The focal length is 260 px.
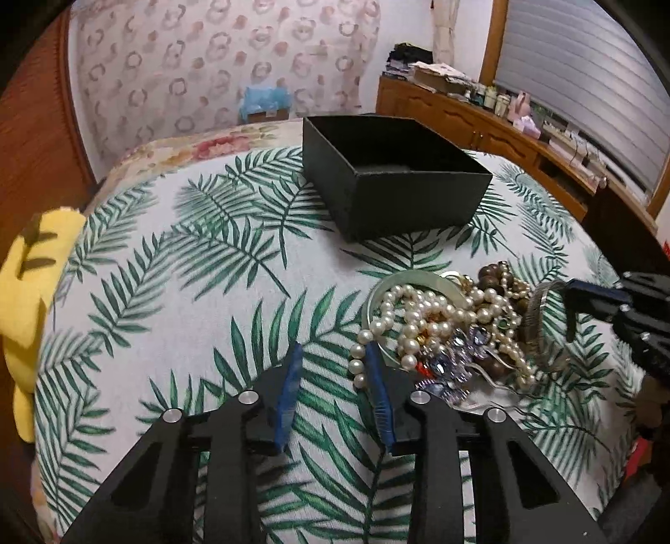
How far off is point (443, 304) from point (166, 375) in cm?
16.3

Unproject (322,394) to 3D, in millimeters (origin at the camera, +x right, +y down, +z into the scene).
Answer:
(-6, 54, 118)

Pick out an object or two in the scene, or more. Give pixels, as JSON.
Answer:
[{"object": "pearl strand", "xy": [390, 318]}]

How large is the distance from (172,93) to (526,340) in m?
2.151

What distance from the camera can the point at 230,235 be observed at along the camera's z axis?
18.0cm

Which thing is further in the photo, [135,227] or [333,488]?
[135,227]

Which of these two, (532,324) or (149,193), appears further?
(149,193)

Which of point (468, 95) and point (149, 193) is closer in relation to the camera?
point (149, 193)

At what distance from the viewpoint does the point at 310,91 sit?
158.7 centimetres

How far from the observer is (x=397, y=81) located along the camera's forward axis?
59.79 inches

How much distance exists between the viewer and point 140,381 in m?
0.108

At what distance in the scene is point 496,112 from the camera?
114.8 centimetres

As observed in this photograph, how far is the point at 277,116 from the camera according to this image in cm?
149.1

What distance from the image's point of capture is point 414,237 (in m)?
0.194

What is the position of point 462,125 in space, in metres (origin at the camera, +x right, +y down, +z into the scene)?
(0.774, -0.964, 1.202)

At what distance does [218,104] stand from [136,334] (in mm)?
2012

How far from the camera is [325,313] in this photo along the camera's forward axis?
147 millimetres

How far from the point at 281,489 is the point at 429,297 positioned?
129 mm
